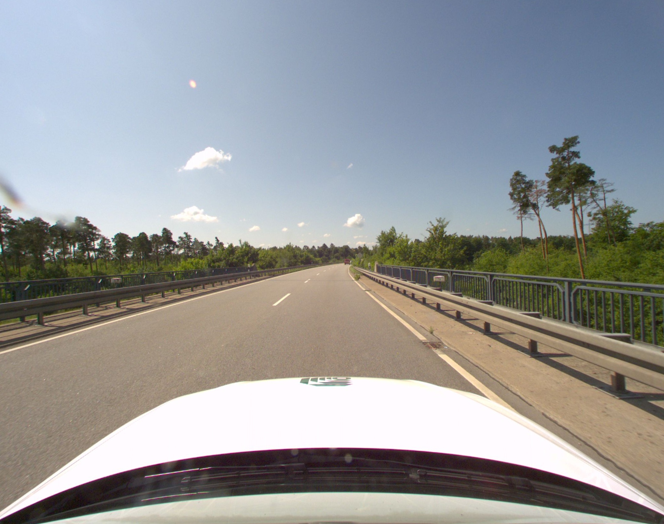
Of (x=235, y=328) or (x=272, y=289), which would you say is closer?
(x=235, y=328)

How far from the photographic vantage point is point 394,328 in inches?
277

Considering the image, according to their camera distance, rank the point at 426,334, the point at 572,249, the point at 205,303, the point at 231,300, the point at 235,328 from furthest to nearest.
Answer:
the point at 572,249
the point at 231,300
the point at 205,303
the point at 235,328
the point at 426,334

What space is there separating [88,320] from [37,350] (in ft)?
9.49

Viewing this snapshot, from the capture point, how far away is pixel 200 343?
5.77 meters

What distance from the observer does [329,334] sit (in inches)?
258

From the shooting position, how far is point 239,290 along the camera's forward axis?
17162 millimetres

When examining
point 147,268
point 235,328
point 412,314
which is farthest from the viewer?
point 147,268

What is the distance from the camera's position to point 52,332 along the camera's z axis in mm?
6483

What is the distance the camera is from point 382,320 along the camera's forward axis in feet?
26.1

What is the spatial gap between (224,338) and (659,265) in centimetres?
4546

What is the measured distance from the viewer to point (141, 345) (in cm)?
560

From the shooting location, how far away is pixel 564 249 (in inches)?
2749

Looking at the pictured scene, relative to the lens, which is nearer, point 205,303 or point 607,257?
point 205,303

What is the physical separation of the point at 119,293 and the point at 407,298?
9.52 metres

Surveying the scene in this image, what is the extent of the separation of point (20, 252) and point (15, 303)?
84733 mm

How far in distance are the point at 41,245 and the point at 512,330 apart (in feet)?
309

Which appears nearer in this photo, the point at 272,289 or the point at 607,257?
the point at 272,289

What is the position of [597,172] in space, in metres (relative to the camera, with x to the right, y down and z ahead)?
(32.93, -10.99, 39.72)

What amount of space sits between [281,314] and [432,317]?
411 centimetres

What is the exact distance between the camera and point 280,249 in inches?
2671

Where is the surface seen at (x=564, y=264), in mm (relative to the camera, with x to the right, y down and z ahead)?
(30525, 338, 42148)

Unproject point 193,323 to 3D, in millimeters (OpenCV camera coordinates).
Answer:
(-3477, 1526, 7671)
